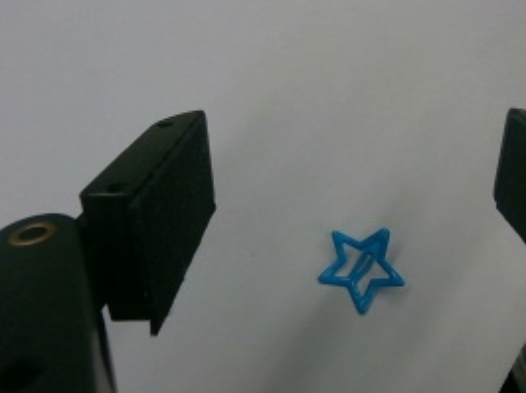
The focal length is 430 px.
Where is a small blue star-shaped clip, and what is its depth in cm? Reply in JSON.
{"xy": [360, 269], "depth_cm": 16.3}
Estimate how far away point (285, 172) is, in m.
0.181
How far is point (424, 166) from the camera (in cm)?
18.2
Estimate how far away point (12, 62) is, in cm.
20.4
